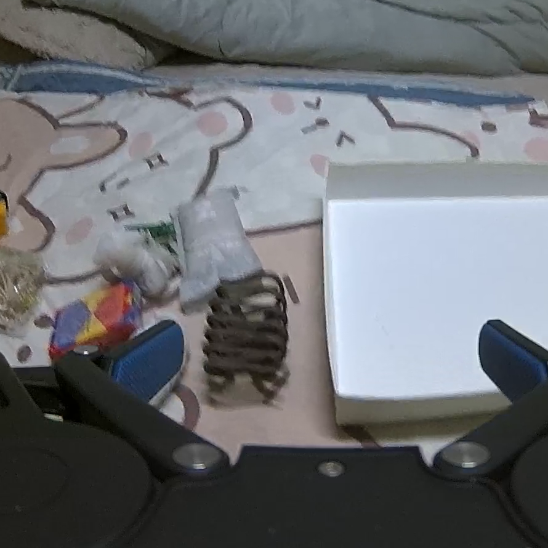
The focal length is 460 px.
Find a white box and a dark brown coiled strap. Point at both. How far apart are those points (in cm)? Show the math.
White box: pixel (433, 251), depth ≈ 46.0 cm
Dark brown coiled strap: pixel (248, 321), depth ≈ 34.4 cm
Gap in the image plane ≈ 17.2 cm
Depth gap = 46.0 - 34.4 = 11.6 cm
Straight-line distance = √(gap in the image plane² + depth gap²) = √(17.2² + 11.6²) = 20.7 cm
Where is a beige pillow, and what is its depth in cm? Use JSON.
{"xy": [66, 34], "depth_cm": 68.7}
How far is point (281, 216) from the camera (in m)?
0.50
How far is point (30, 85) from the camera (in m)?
0.67
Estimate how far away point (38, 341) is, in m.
0.35
